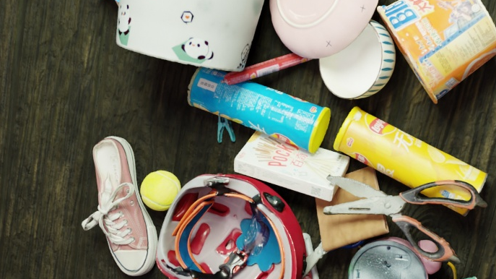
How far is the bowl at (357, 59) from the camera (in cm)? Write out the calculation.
Edges: (327, 87), (392, 39)
Real span ~ 11.6 cm
Span in the image = sqrt((392 - 327)**2 + (87 - 39)**2) = 81 px
Focal length ~ 660 px
Depth = focal length * real span / span in the image = 660 * 11.6 / 81 = 94.5 cm
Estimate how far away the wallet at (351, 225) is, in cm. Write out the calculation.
Edges: (320, 239), (386, 219)
Real span ~ 10.3 cm
Span in the image = sqrt((386 - 320)**2 + (239 - 219)**2) = 69 px
Depth = focal length * real span / span in the image = 660 * 10.3 / 69 = 98.5 cm
